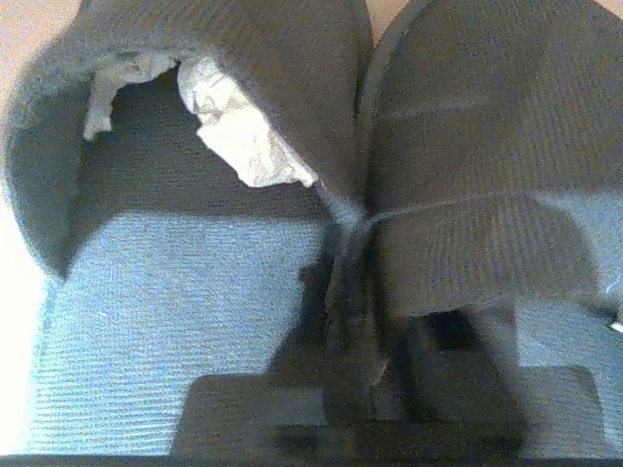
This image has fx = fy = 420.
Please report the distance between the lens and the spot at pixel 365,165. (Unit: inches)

4.7 inches

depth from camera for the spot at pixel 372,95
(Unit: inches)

5.2 inches

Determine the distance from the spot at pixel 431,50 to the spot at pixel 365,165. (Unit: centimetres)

4.3 centimetres

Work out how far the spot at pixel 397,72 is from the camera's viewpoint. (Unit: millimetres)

131 millimetres

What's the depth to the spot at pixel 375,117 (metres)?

0.127 metres

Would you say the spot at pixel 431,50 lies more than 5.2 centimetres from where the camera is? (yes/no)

yes

